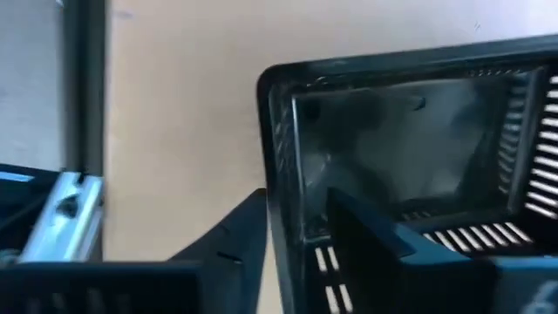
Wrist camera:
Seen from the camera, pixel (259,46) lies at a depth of 0.128 metres.
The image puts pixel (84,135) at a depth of 0.137 metres.
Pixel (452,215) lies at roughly 0.156 metres from the camera.
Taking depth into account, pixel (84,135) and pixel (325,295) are 0.135 metres apart.
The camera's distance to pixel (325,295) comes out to 0.120 metres.
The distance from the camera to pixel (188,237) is 0.156 metres.
